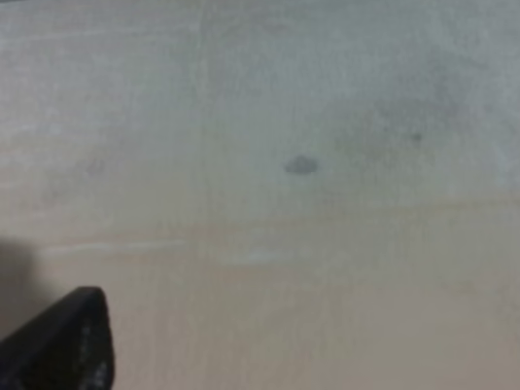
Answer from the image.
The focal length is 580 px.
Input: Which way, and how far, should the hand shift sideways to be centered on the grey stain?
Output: Should be 0.4 in left.
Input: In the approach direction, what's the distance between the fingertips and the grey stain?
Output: Looks like 12.9 in.
